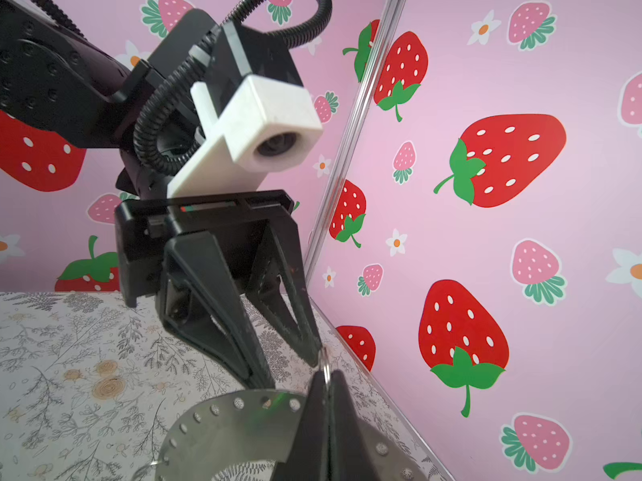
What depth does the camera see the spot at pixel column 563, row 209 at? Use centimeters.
It's about 40.3 centimeters away.

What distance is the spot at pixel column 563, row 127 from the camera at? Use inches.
Approximately 16.3 inches.

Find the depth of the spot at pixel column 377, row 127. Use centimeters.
That's 74.7 centimeters.

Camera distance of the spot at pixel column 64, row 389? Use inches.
I'd say 15.5 inches.

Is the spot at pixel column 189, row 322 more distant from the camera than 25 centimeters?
no

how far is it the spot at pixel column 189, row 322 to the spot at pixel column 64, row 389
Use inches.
Straight line: 15.8 inches.

